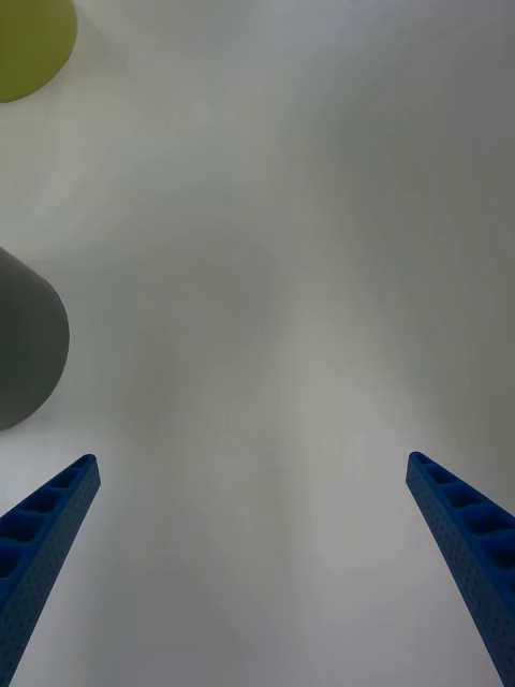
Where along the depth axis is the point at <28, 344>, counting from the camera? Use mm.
About 316 millimetres from the camera.
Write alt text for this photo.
Two blue gripper fingers over a pale, shiny surface, with a dark gray rounded object and a yellow-green one at the left edge.
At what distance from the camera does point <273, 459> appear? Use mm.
It's 336 millimetres away.
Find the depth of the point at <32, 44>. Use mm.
383 millimetres, roughly.
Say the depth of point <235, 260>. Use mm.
Around 366 millimetres.
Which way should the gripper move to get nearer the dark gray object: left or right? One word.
Left
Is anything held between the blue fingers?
No, the gap is empty.
